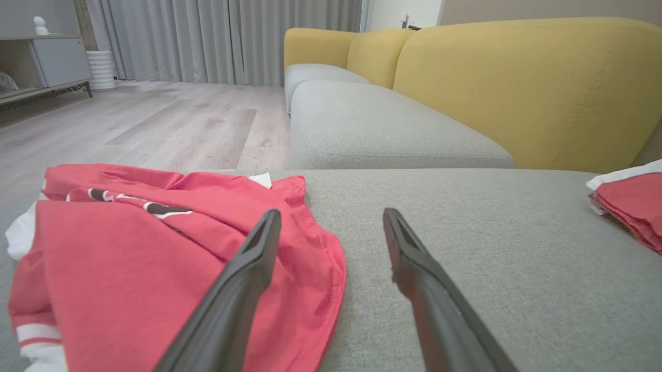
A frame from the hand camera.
| camera depth of the surface at column 302, row 162 (centimeters) | 62 |
| range to the surface at column 227, row 295 (centimeters) | 6 |
| d(the surface at column 306, row 151, the surface at column 114, row 101) (centimeters) | 238 |
| the surface at column 114, row 101 depth from viewpoint (centimeters) | 211 |
| lens-to-surface at column 403, row 171 distance (centimeters) | 39 |
| the surface at column 614, row 41 depth (from camera) (centimeters) | 52 |
| distance from camera to the surface at column 306, row 151 (centimeters) | 61 |
| true distance the surface at column 88, row 151 to the surface at column 614, row 41 (centimeters) | 195 |
